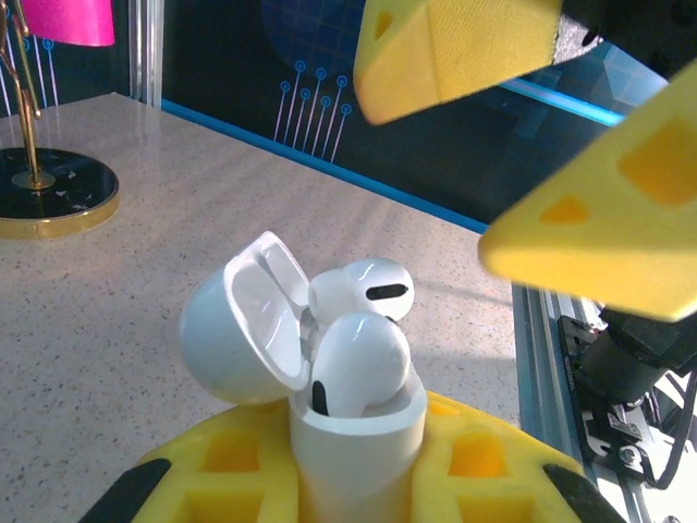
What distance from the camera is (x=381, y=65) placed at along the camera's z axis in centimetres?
9.1

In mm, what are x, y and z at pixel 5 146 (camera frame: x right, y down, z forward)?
(-409, -137, 501)

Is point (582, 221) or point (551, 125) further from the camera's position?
point (551, 125)

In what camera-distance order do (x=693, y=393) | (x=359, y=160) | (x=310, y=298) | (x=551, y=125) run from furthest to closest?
(x=359, y=160)
(x=551, y=125)
(x=693, y=393)
(x=310, y=298)

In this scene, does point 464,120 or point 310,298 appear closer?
point 310,298

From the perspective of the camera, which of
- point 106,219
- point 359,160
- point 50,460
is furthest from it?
point 359,160

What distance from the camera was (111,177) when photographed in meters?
0.473

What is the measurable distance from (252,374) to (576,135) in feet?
2.240

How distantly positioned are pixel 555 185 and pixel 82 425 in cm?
31.4

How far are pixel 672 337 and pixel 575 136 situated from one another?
1.207 feet

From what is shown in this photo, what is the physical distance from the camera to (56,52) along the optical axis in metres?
0.593

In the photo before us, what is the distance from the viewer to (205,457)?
0.064m

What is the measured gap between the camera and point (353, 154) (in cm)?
72.5

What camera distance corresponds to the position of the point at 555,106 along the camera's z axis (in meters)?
0.602

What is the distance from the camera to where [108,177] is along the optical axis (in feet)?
1.546

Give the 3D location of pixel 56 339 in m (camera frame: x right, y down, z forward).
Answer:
(-0.220, 0.059, 0.315)

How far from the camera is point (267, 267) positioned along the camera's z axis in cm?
8.4

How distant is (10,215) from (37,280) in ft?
0.252

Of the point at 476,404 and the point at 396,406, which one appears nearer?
the point at 396,406

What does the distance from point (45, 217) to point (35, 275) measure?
63 millimetres

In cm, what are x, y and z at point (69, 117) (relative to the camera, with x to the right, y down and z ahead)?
(-40.2, -20.7, 60.3)

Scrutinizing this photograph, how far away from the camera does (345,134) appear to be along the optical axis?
2.335 ft

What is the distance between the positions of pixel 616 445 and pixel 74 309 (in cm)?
47.5
